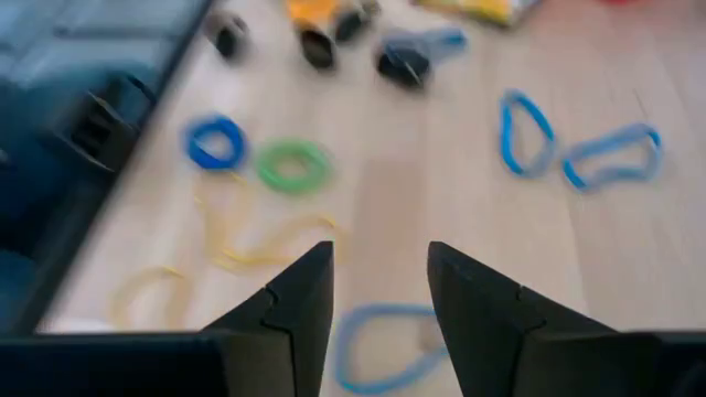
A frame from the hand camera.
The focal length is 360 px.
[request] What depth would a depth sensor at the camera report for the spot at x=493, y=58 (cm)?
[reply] approx. 30.9 centimetres
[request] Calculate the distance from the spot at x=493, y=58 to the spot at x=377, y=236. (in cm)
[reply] approx. 19.5 centimetres
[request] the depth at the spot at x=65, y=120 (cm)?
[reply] approx. 23.9 centimetres
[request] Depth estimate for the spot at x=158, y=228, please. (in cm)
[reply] approx. 25.3 centimetres
